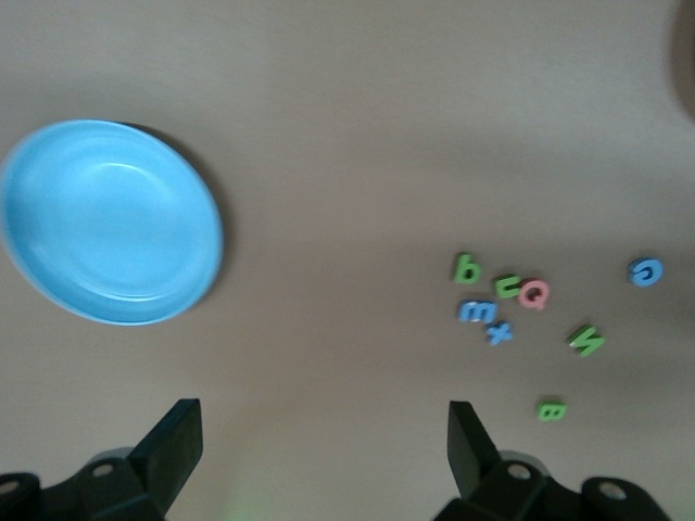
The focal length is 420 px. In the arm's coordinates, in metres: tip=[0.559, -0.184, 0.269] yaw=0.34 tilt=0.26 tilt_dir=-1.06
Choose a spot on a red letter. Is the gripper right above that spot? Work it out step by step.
Red letter: at (533, 292)
Going straight down, the gripper lands at: (327, 234)
Gap right in the image ≈ 0.224 m
Gap up in the image ≈ -0.075 m
Image right, in the arm's axes = (cos(yaw), sin(yaw)) = (cos(0.34), sin(0.34)) = (0.943, 0.333)
Image up, in the arm's axes = (-sin(yaw), cos(yaw)) = (-0.333, 0.943)
Move = gap right × image right + gap up × image up = 0.224 × (0.943, 0.333) + (-0.075) × (-0.333, 0.943) = (0.236, 0.004) m
Goal = tip + move = (0.559, -0.184) + (0.236, 0.004) = (0.795, -0.180) m
Distance to move = √(0.236² + 0.004²) = 0.236 m
Lined up (within 0.02 m)? 0.236 ≥ 0.02, so no
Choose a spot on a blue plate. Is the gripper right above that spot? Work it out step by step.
Blue plate: at (110, 221)
Going straight down, the gripper lands at: (327, 234)
Gap right in the image ≈ -0.210 m
Gap up in the image ≈ 0.020 m
Image right, in the arm's axes = (cos(yaw), sin(yaw)) = (cos(0.34), sin(0.34)) = (0.943, 0.333)
Image up, in the arm's axes = (-sin(yaw), cos(yaw)) = (-0.333, 0.943)
Move = gap right × image right + gap up × image up = -0.210 × (0.943, 0.333) + 0.020 × (-0.333, 0.943) = (-0.205, -0.051) m
Goal = tip + move = (0.559, -0.184) + (-0.205, -0.051) = (0.354, -0.235) m
Distance to move = √((-0.205)² + (-0.051)²) = 0.211 m
Lined up (within 0.02 m)? 0.211 ≥ 0.02, so no
